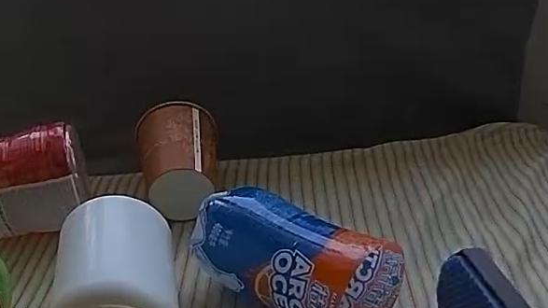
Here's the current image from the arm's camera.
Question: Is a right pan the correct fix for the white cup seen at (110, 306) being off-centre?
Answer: no

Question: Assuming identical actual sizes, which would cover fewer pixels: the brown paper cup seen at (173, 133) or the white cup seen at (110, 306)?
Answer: the brown paper cup

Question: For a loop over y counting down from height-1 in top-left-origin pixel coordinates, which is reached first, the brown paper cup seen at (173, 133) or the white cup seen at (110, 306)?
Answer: the white cup

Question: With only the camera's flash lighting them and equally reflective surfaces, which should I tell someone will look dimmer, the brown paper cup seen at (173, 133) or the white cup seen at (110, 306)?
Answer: the brown paper cup

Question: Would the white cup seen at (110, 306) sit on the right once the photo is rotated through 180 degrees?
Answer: yes

